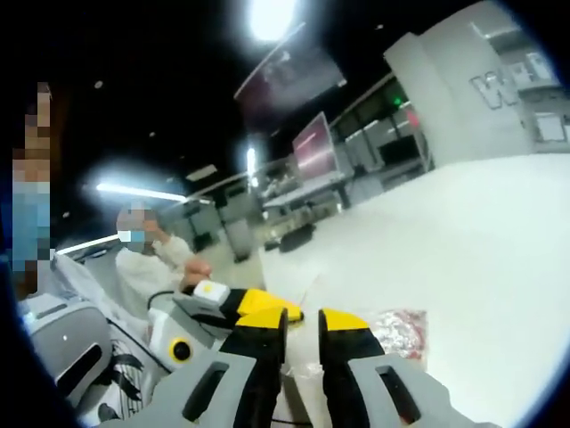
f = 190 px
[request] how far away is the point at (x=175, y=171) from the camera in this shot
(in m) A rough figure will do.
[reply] Around 3.4 m.
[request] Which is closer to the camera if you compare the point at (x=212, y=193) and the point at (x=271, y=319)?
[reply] The point at (x=271, y=319).
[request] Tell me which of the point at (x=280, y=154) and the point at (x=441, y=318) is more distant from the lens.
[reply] The point at (x=280, y=154).
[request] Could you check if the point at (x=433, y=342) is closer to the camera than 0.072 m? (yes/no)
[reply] No.
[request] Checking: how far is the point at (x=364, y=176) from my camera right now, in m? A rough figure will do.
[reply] Around 2.3 m.
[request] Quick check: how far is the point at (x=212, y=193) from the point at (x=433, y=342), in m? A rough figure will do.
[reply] Around 4.8 m.
